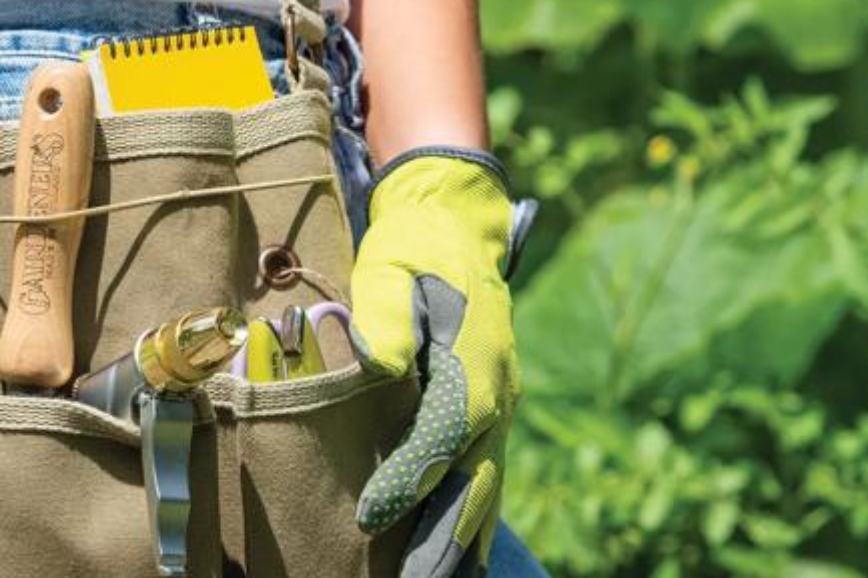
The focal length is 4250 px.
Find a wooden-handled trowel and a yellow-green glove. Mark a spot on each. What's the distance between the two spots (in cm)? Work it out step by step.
Wooden-handled trowel: pixel (47, 241), depth ≈ 160.3 cm
Yellow-green glove: pixel (456, 362), depth ≈ 165.8 cm
Gap in the image plane ≈ 16.5 cm
Depth gap = 165.8 - 160.3 = 5.5 cm
Distance = √(gap in the image plane² + depth gap²) = √(16.5² + 5.5²) = 17.4 cm
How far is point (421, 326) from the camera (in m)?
1.686
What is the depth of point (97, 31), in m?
1.651
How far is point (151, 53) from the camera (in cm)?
164.9
